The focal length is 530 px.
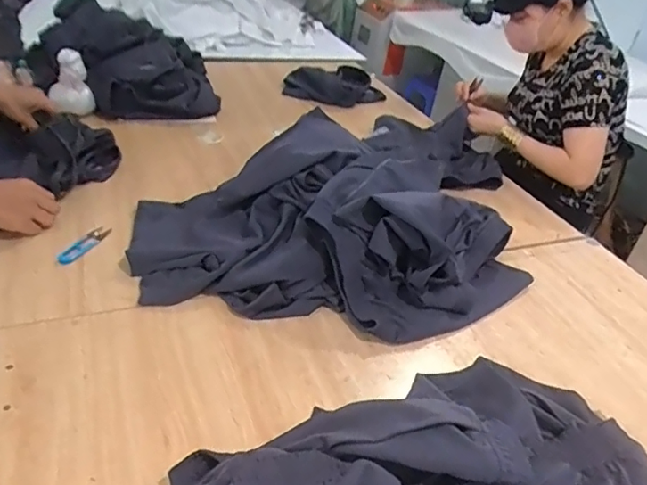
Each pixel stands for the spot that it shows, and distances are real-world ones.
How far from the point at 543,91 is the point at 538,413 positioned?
836 mm

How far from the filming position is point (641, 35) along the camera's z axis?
2275 mm

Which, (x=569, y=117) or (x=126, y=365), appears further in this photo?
(x=569, y=117)

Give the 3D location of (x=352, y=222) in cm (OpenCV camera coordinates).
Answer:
(4.5, -3.1, 83.0)

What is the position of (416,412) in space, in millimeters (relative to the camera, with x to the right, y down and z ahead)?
(87, 159, 499)

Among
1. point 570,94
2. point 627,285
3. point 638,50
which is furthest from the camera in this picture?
point 638,50

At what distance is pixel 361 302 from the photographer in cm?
84.2

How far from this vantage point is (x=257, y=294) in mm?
828

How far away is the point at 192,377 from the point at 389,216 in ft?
1.227

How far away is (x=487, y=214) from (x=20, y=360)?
2.604 feet

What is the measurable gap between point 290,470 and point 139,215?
0.648 m

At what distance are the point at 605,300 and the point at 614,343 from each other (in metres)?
0.107

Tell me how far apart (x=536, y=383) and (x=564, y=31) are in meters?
0.843

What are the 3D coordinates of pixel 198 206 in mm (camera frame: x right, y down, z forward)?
(-230, -66, 979)

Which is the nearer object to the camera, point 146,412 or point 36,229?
point 146,412

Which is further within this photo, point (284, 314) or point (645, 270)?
point (645, 270)

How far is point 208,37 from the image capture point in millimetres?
1792

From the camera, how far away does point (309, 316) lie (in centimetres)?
84.2

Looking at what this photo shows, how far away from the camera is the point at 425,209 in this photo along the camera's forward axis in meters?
0.851

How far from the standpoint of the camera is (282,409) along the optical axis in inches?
27.16

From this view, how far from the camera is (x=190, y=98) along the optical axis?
4.332 ft

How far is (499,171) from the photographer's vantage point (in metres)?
1.272

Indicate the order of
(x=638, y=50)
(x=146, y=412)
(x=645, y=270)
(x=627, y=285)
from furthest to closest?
(x=638, y=50) → (x=645, y=270) → (x=627, y=285) → (x=146, y=412)
